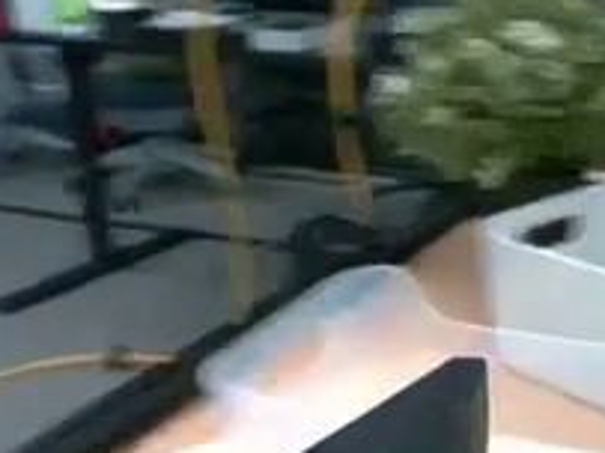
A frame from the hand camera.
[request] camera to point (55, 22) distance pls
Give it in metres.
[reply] Depth: 2.694 m.
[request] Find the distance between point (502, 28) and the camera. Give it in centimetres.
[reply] Close to 61.2 cm.
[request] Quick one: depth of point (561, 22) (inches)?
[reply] Its depth is about 23.9 in.
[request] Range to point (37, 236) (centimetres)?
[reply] That's 379.3 cm.
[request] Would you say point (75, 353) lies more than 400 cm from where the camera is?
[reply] no
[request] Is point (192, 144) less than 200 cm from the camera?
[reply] no
